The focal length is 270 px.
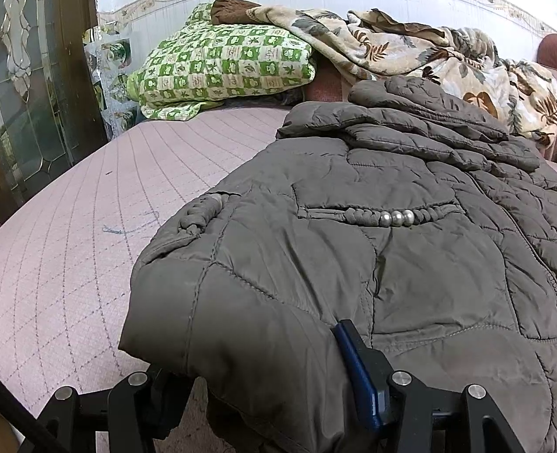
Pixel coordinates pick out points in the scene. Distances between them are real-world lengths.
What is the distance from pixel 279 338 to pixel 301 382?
0.055 ft

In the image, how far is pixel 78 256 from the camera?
0.198 m

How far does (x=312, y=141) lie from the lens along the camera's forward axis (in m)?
0.316

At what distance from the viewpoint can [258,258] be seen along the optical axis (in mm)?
132

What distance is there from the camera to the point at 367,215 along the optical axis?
0.178 m

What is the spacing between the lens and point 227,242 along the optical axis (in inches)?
5.21

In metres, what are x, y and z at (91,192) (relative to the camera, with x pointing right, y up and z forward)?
(-0.276, 0.059, 0.329)

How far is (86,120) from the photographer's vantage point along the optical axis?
0.815 m

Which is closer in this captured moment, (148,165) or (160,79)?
(148,165)

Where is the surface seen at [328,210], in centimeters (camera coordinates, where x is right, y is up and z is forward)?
(3.4, 1.1, 18.3)

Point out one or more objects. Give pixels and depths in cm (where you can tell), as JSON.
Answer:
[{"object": "pink bed", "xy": [66, 234], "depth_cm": 23.3}, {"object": "green checked pillow", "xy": [224, 67], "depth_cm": 56.3}, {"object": "brown door", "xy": [9, 72]}, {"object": "leafy blanket", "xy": [426, 45]}, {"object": "coat", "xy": [426, 243], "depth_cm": 15.2}]

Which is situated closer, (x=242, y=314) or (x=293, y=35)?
(x=242, y=314)

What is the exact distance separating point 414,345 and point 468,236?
0.096 metres

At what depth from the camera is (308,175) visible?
22.9 centimetres

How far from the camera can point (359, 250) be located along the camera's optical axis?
6.08 inches

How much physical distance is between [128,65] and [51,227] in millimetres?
862

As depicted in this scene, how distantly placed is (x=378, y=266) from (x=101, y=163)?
1.779 ft

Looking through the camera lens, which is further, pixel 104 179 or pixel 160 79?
pixel 160 79
